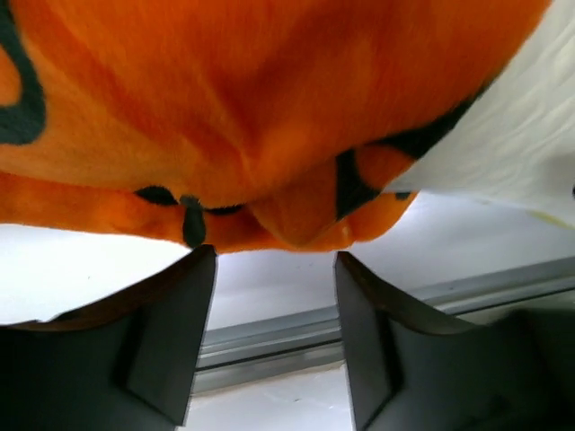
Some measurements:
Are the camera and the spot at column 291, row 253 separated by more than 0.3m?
no

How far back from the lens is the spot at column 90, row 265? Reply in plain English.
The depth is 0.191m.

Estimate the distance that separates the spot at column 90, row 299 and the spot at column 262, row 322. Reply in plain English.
That's roughly 0.103m.

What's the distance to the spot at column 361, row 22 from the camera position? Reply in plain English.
It's about 0.071m away.

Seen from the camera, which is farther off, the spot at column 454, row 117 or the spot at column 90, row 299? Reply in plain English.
The spot at column 90, row 299 is further away.

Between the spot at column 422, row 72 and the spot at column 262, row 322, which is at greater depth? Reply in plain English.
It would be the spot at column 262, row 322.

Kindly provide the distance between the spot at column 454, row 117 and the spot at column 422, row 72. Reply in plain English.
roughly 0.017m

